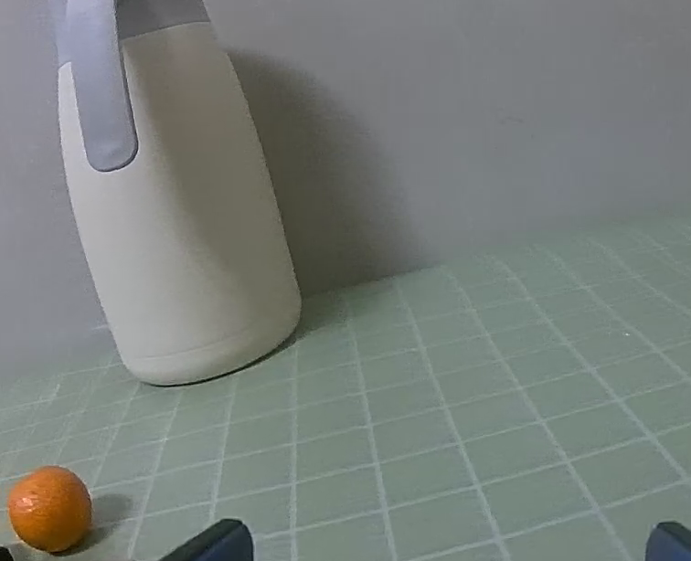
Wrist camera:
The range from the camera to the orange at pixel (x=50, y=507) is 10.0 in.
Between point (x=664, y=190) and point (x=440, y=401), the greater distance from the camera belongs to point (x=664, y=190).
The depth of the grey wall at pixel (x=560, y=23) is 18.3 in.
